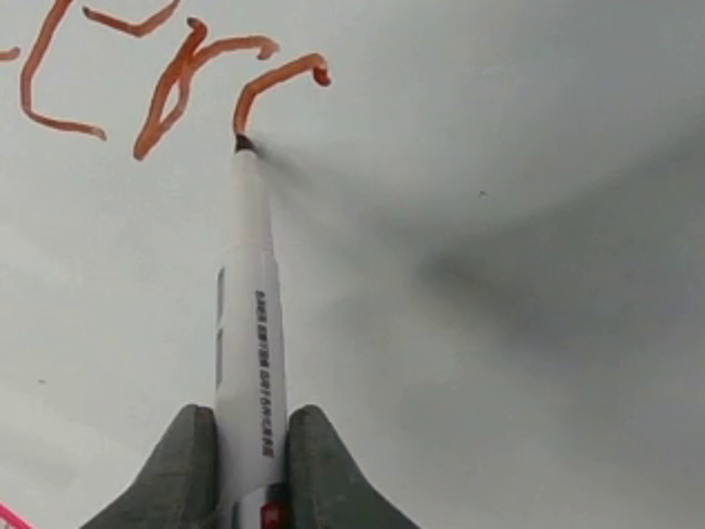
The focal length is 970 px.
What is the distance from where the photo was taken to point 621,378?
0.567 ft

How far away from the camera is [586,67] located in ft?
0.483

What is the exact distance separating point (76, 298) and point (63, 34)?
0.073 metres

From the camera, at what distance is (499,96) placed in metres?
0.155

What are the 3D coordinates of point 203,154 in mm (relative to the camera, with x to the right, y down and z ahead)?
(-30, -21, 187)

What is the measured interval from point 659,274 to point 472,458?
0.199 feet

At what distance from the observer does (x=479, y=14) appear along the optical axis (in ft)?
0.490

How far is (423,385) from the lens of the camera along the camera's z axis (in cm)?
19.5

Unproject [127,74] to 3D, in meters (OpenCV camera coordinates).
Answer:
(-0.044, -0.037, 0.186)

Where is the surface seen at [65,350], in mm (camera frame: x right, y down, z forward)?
(-77, 23, 250)

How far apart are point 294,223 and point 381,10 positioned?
48 millimetres

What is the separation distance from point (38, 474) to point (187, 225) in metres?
0.139

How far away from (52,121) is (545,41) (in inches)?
4.25

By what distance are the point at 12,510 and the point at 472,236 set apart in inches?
8.88

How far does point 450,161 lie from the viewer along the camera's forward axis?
165mm

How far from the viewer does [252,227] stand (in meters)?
0.159

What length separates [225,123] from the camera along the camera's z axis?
0.594ft

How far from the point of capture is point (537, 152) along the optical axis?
157 millimetres
